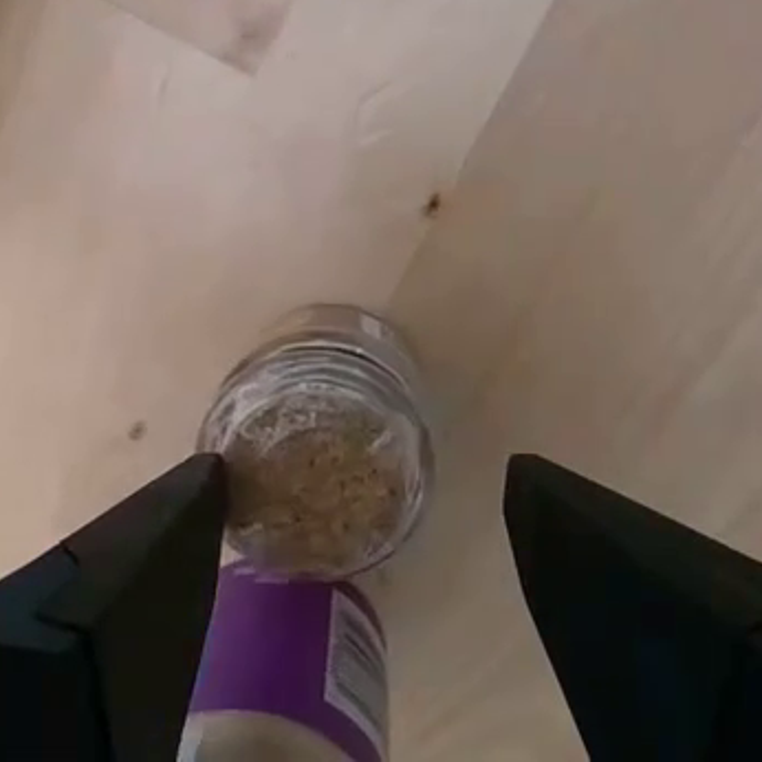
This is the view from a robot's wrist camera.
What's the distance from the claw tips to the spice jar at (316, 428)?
13 mm
